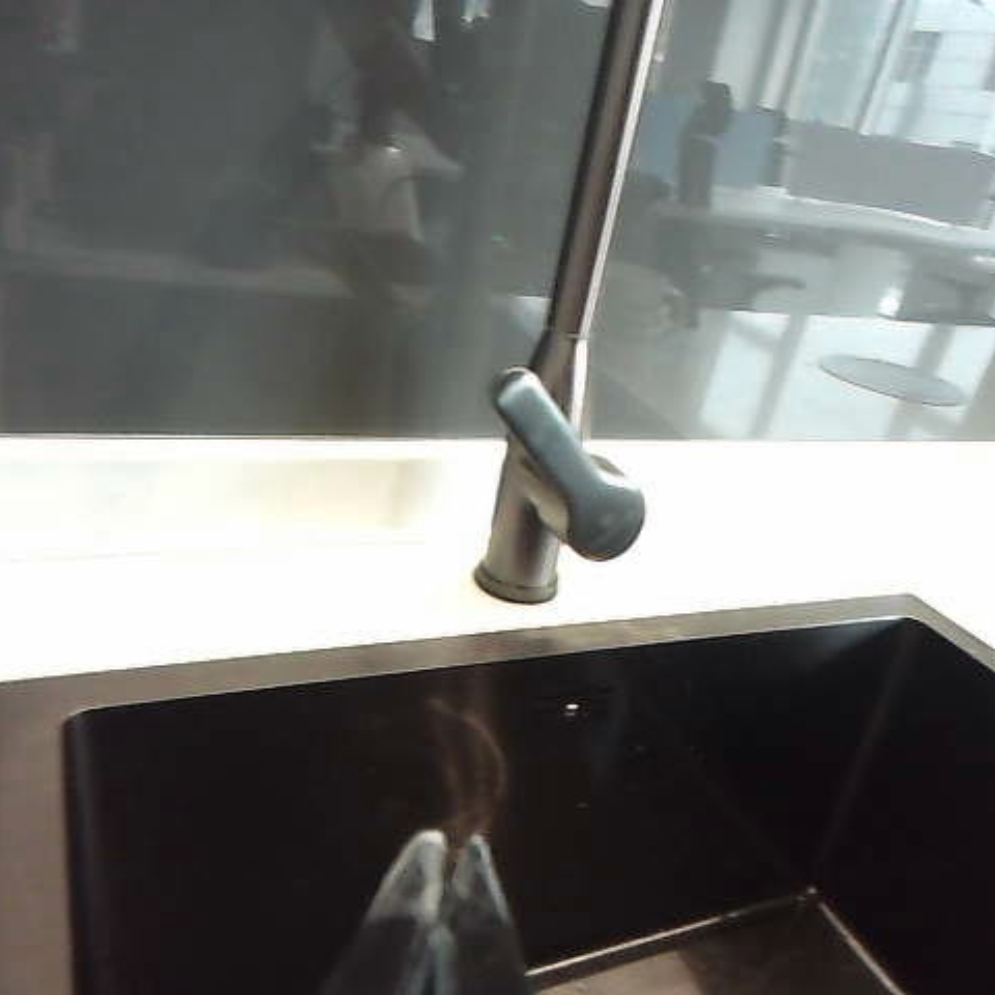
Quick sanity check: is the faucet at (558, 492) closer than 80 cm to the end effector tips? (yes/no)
Yes.
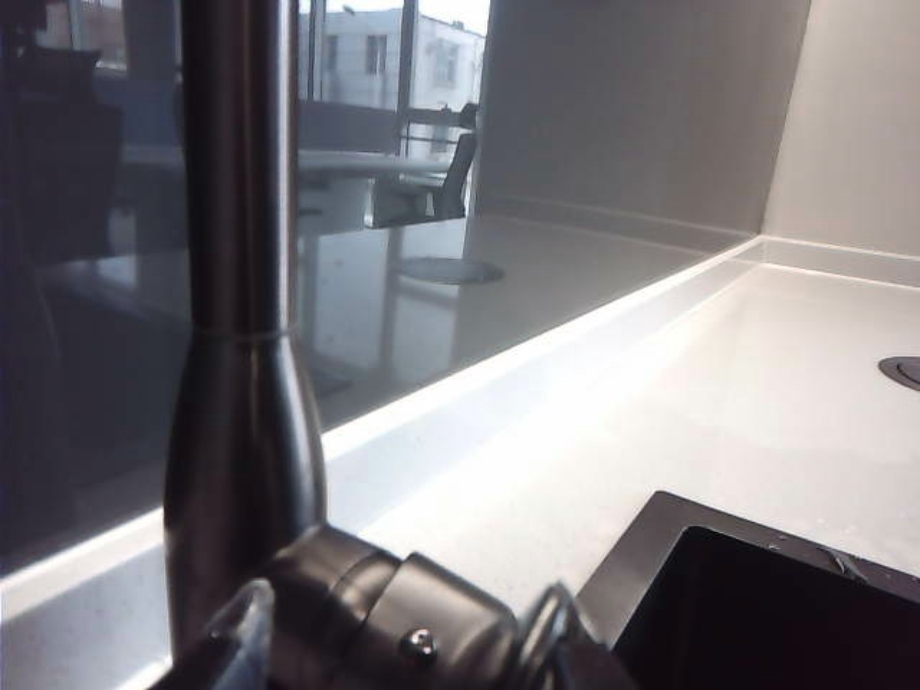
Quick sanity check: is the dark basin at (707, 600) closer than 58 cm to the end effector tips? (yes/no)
Yes.
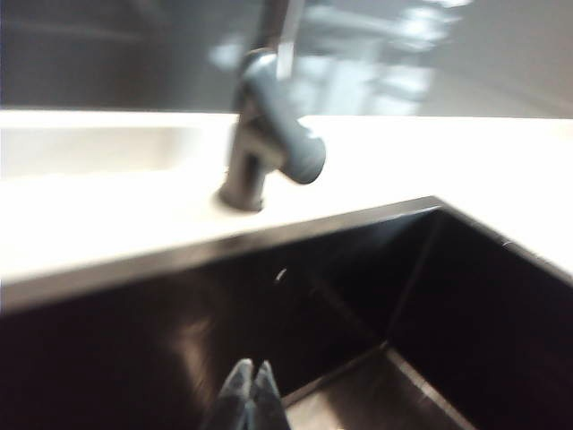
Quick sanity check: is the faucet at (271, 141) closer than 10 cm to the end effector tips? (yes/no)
No.
